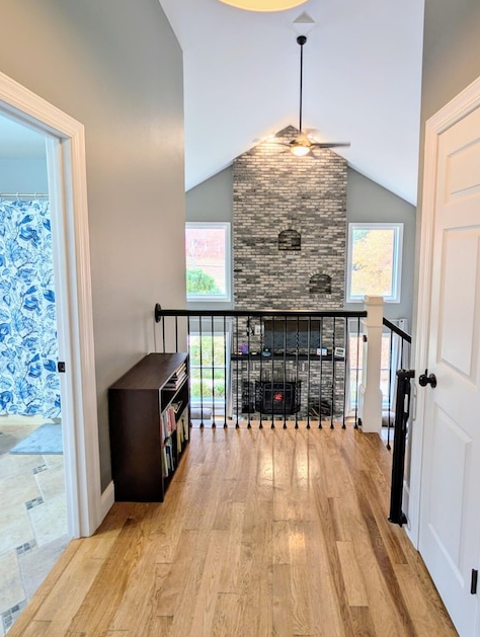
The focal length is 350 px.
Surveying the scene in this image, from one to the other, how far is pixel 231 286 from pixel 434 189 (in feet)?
21.0

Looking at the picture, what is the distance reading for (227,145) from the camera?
5.84 m

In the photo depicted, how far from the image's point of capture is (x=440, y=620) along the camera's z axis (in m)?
1.49

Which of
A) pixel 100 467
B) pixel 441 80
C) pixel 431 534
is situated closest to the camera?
pixel 441 80

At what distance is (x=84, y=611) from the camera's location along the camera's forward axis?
5.36 ft

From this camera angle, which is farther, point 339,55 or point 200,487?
point 339,55

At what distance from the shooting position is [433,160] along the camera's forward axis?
4.79 feet

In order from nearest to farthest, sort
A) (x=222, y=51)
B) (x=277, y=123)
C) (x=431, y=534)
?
(x=431, y=534), (x=222, y=51), (x=277, y=123)

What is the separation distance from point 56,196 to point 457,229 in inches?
69.4

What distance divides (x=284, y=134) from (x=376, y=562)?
716 centimetres

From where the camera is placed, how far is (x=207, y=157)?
19.4 ft

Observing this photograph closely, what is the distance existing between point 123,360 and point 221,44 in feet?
9.70

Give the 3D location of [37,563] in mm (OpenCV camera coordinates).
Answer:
(-956, 1159, 1943)

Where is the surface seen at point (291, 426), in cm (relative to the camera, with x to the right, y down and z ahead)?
(46, 92, 318)

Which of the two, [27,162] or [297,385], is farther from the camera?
[297,385]

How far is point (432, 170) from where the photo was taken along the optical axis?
1471 millimetres

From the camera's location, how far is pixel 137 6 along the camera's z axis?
2191 millimetres

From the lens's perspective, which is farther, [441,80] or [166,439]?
[166,439]

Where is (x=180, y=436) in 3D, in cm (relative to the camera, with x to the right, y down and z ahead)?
(-41, 83, 272)

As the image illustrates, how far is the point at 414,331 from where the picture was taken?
1.74 meters

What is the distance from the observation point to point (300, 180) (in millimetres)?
7103

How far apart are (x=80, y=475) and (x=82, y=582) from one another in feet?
1.42

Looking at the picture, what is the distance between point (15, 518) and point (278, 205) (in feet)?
21.1
